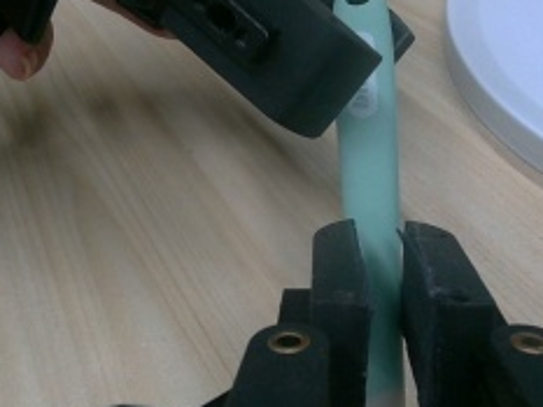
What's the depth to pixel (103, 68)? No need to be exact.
Close to 24 centimetres.
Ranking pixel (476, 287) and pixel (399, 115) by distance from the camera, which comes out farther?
Pixel (399, 115) is further.
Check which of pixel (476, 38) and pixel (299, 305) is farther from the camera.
Probably pixel (476, 38).
